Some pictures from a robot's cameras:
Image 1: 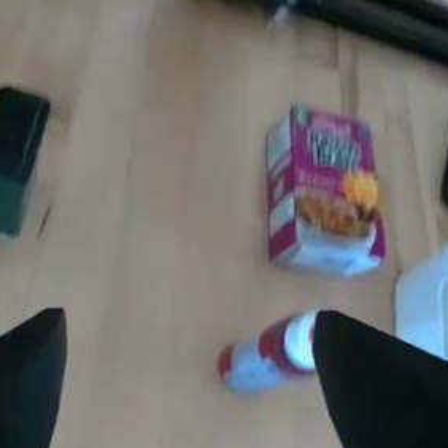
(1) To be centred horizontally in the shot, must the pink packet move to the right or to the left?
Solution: left
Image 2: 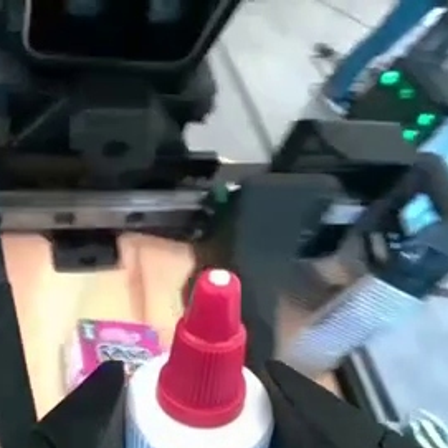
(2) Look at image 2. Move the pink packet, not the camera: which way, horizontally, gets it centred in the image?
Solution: right
